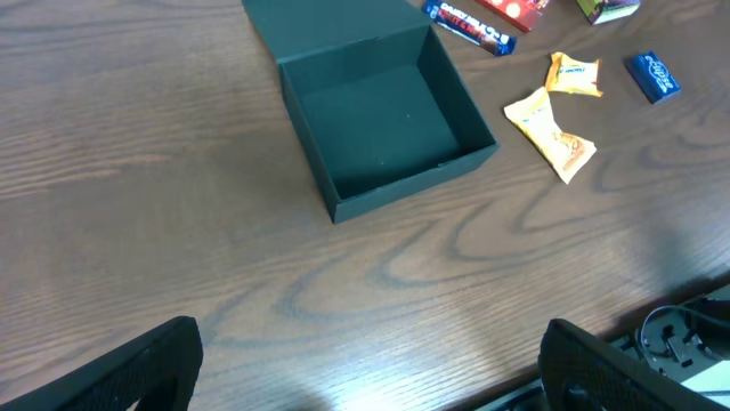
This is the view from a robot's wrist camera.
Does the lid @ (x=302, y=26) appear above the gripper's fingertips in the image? Yes.
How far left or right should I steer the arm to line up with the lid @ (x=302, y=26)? Seen from the wrist camera, the lid @ (x=302, y=26) is offset from the fingertips by 3.2 inches to the left.
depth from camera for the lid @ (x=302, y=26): The lid @ (x=302, y=26) has a depth from the camera of 17.8 inches.
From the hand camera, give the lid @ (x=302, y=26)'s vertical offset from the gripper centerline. The up/down offset of the lid @ (x=302, y=26) from the tool axis, in the tool frame, is 2.8 inches up.
